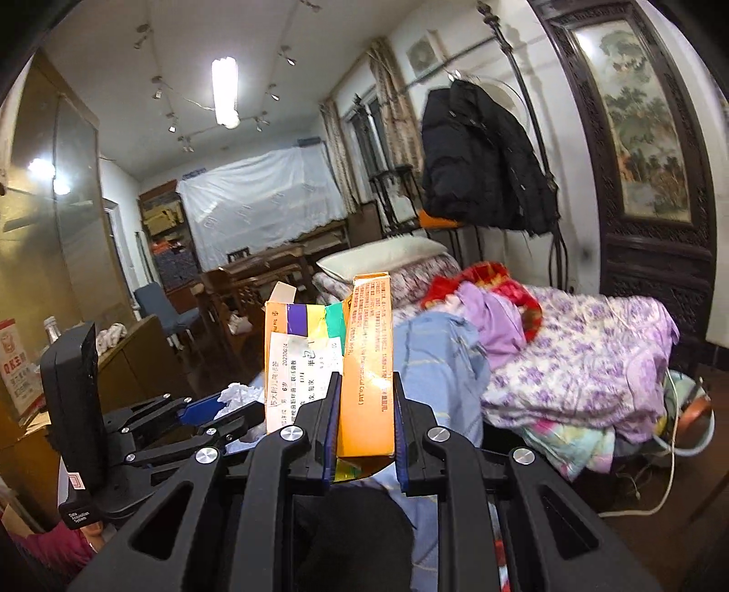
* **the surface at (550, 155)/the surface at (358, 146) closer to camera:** the surface at (550, 155)
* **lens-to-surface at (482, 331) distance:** 78.5 centimetres
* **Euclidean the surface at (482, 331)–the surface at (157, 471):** 82.2 centimetres
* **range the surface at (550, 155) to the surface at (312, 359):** 164.2 centimetres
